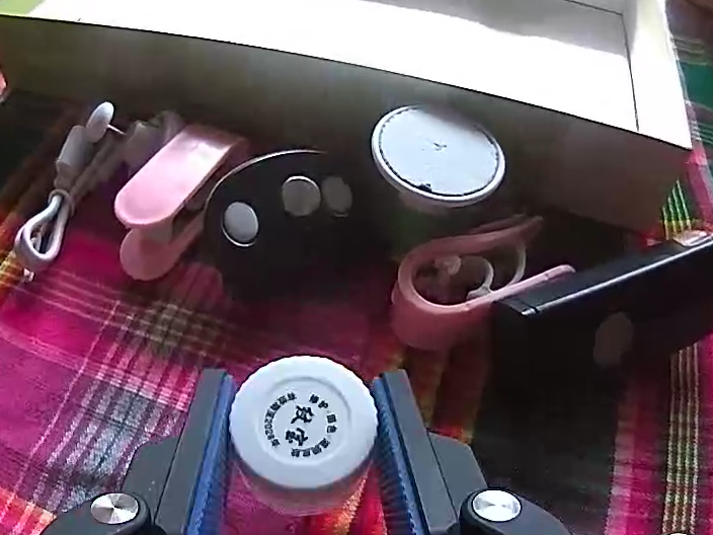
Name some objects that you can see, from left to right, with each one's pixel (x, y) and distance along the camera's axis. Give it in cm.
pink clip: [160, 208]; 15.3 cm
black oval device: [276, 220]; 15.8 cm
pink clip: [460, 265]; 14.9 cm

